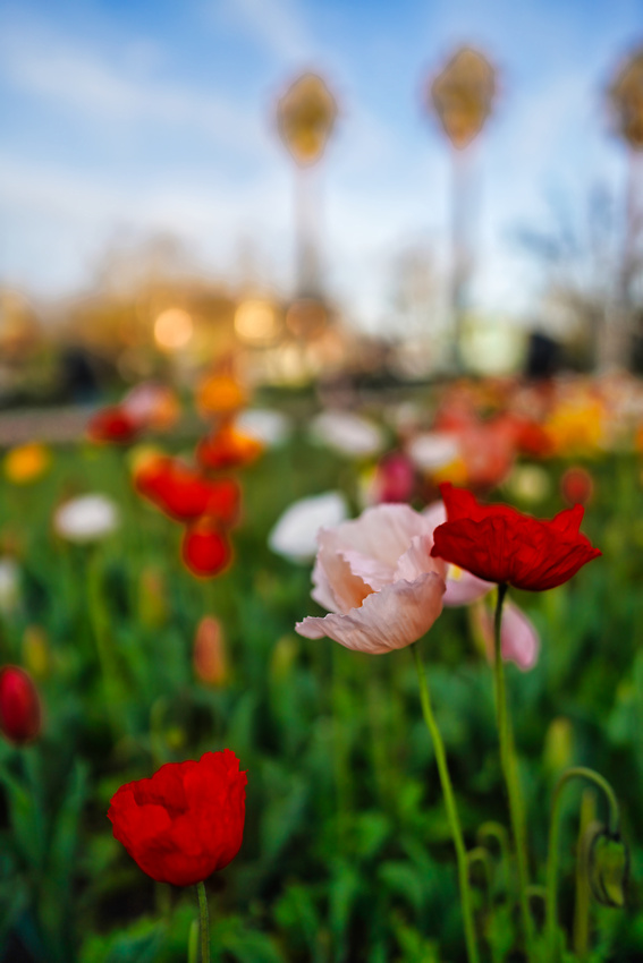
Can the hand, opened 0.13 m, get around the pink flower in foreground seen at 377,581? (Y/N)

Y

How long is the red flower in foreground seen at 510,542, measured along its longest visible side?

Approximately 0.068 m

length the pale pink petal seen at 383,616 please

Approximately 0.062 m

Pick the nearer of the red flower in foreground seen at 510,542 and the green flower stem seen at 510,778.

The red flower in foreground

